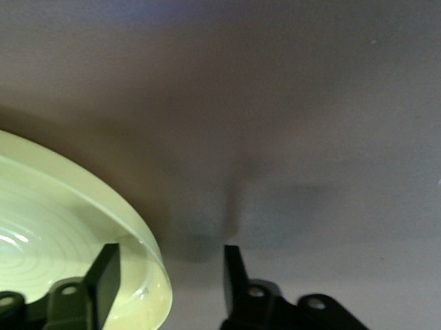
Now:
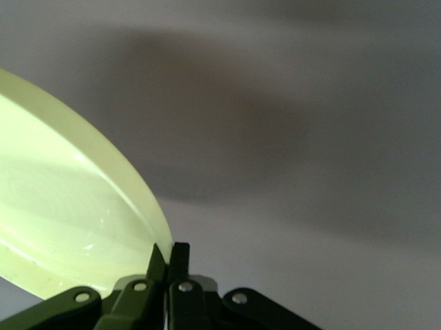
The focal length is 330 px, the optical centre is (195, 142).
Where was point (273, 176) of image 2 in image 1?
out of view
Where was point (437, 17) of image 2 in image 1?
out of view
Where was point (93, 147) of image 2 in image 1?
moved
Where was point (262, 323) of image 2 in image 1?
on the gripper
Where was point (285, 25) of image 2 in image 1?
out of view
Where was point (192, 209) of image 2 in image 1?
out of view
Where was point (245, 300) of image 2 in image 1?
on the gripper
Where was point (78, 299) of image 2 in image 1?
on the gripper
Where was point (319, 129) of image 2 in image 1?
out of view
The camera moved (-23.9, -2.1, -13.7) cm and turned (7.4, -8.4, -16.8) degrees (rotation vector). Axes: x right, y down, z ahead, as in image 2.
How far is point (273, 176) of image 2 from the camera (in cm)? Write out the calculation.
In image 1: out of view, so can't triangulate
Depth by eye ≈ 31.7 cm
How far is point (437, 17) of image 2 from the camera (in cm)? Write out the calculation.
In image 1: out of view, so can't triangulate
Depth by eye ≈ 21.8 cm
